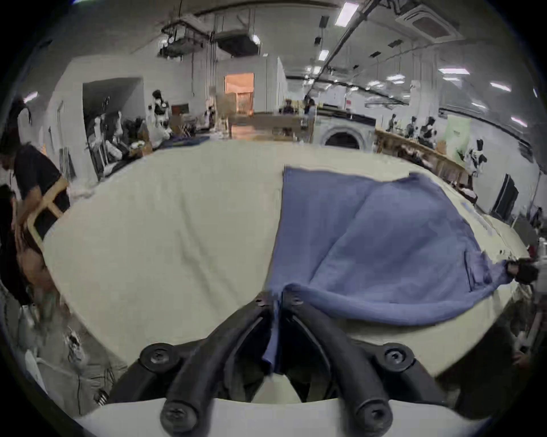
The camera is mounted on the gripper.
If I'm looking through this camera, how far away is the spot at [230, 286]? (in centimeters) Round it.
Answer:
Roughly 17 cm
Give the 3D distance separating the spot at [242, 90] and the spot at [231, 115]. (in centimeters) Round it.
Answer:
Roughly 530 cm
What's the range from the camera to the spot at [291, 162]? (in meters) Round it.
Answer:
Roughly 0.56 m
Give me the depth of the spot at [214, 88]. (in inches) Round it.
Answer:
Roughly 176 in
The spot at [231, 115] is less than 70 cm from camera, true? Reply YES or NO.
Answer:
NO
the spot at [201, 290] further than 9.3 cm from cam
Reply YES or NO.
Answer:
YES
